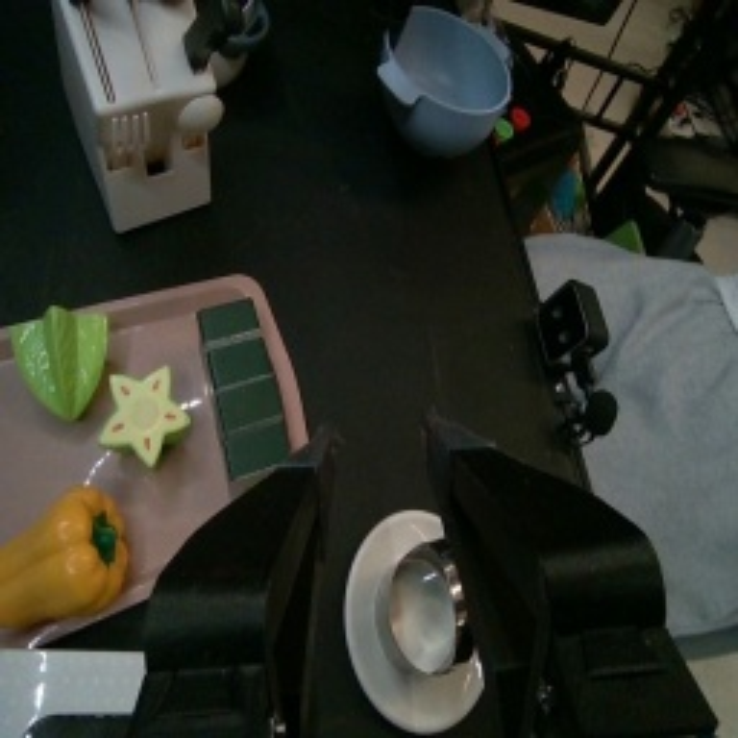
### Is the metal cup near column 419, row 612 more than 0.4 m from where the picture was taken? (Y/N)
N

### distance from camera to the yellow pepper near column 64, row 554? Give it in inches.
Close to 9.7 in.

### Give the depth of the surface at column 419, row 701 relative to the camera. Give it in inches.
Roughly 11.9 in.

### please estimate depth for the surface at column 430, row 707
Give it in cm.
The surface at column 430, row 707 sits about 30.2 cm away.

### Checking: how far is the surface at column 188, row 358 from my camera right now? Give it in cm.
34.3 cm from the camera.

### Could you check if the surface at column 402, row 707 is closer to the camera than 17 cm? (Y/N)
N

